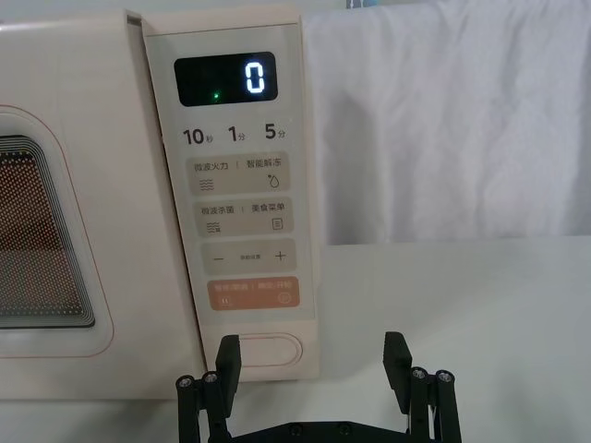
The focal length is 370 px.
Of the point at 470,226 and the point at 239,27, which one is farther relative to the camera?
the point at 470,226

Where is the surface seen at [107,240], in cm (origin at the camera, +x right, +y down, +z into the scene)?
(-11.6, 1.0, 22.5)

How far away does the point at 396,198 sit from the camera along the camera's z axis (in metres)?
0.56

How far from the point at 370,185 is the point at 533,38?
0.927 ft

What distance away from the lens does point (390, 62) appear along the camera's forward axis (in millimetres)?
491

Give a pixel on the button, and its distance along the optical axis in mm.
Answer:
(263,353), 253 mm

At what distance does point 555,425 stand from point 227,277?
0.23 m

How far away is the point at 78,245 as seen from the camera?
226mm

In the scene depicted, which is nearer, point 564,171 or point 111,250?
point 111,250

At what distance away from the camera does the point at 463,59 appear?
0.49m

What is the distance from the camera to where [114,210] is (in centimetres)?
21.7

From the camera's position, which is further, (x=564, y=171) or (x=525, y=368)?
(x=564, y=171)

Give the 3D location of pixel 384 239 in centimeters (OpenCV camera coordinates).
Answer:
(14.3, 2.5, 57.9)

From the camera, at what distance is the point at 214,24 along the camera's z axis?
181 millimetres

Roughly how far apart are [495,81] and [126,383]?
1.826ft

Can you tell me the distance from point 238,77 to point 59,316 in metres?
0.20

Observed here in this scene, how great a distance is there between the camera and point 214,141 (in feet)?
0.66

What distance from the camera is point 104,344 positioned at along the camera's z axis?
0.833ft
